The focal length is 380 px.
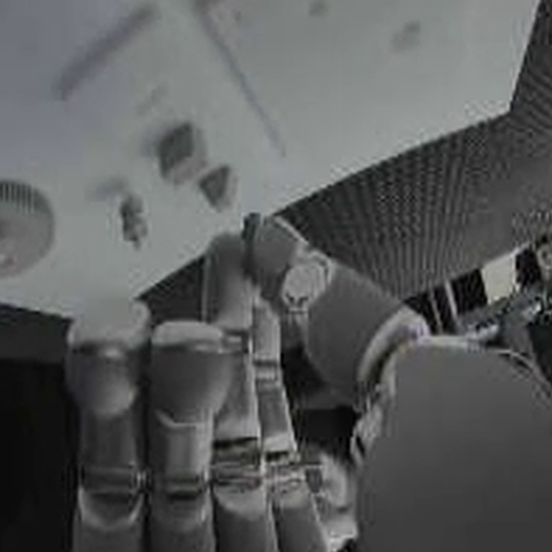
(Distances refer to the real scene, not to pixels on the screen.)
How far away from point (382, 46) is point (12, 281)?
0.258 m

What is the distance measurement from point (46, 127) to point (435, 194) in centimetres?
31.4

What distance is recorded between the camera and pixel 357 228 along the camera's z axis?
0.363 meters

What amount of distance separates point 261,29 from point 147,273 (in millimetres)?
197

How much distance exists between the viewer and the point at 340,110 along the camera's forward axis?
21.3 centimetres

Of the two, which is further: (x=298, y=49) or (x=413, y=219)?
(x=413, y=219)

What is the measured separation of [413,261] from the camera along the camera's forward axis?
0.488m

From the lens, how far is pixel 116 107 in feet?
0.546

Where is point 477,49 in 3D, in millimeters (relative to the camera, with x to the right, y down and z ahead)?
(109, -110, 187)

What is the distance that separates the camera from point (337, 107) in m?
0.210

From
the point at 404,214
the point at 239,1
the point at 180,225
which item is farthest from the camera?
the point at 404,214

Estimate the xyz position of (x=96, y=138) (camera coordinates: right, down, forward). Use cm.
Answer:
(-8.9, -5.6, 17.7)

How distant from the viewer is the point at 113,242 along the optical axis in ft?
0.832

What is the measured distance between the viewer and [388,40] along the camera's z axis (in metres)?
0.173

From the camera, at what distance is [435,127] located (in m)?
0.248

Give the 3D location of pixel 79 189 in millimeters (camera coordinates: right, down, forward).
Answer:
(-109, -42, 200)

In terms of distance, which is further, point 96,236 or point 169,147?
point 96,236

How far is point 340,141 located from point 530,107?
160 millimetres

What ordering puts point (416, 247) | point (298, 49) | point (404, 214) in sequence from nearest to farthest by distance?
1. point (298, 49)
2. point (404, 214)
3. point (416, 247)

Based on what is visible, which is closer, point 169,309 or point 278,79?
point 278,79

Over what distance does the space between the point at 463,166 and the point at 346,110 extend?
155 mm

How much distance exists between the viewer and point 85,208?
21.4cm

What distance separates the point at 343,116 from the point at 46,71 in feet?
0.510
